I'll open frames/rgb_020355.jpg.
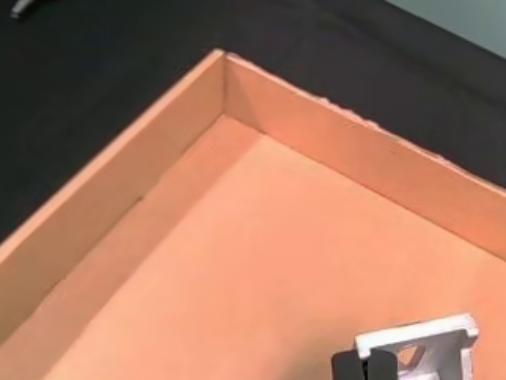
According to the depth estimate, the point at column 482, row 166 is 309mm from the camera.
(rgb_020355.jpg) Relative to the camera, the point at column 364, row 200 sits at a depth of 291mm.
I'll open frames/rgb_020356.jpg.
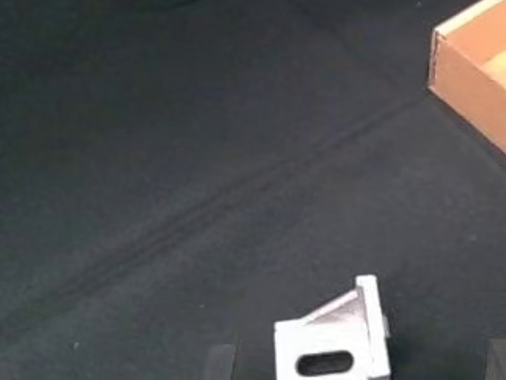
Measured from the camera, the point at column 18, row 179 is 313mm away.
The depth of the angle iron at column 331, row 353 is 239mm.
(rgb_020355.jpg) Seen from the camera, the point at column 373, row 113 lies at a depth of 326mm.
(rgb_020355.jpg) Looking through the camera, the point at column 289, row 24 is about 362mm away.
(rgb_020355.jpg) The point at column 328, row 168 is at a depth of 300mm.
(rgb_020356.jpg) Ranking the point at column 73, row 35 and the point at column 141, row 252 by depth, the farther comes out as the point at column 73, row 35.
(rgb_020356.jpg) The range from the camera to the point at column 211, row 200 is 290mm.
